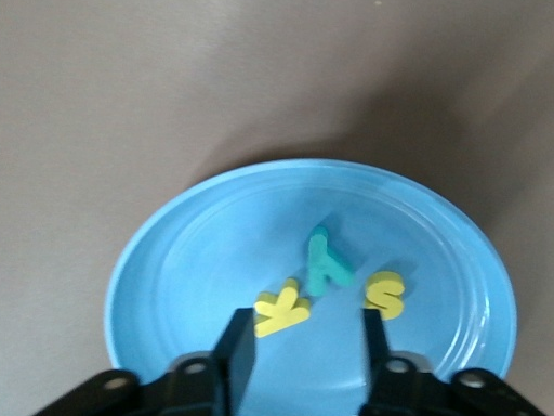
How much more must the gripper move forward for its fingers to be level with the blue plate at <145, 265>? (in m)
About 0.033 m, forward only.

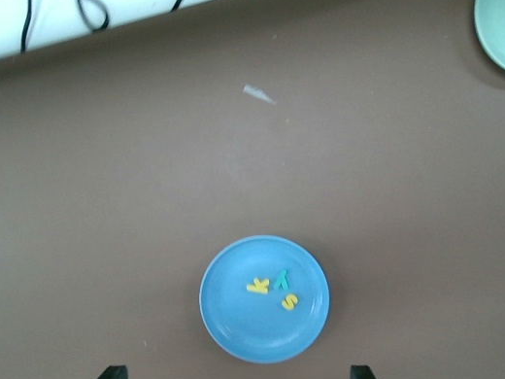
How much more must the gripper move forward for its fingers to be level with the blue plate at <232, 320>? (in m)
About 0.418 m, forward only.

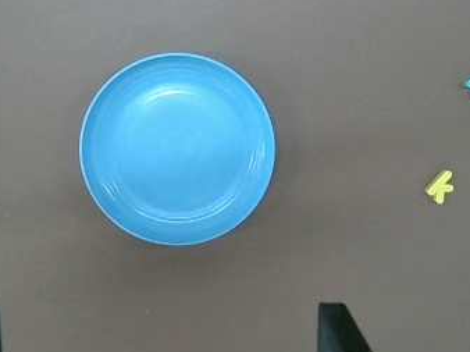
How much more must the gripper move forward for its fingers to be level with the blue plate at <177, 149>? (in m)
About 0.398 m, forward only.

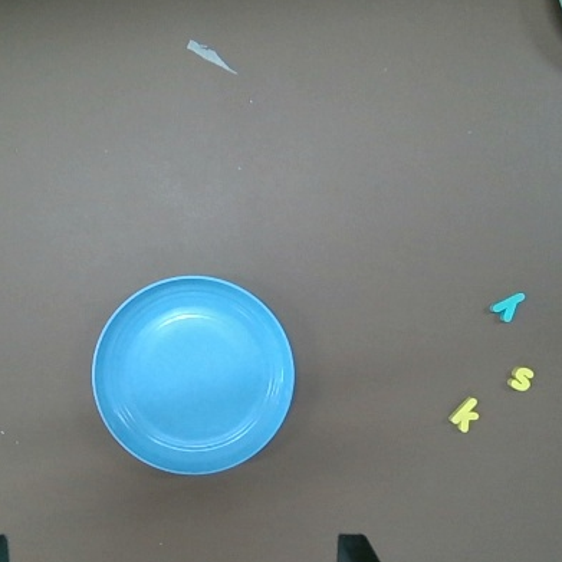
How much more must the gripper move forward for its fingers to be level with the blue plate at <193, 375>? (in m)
About 0.398 m, forward only.

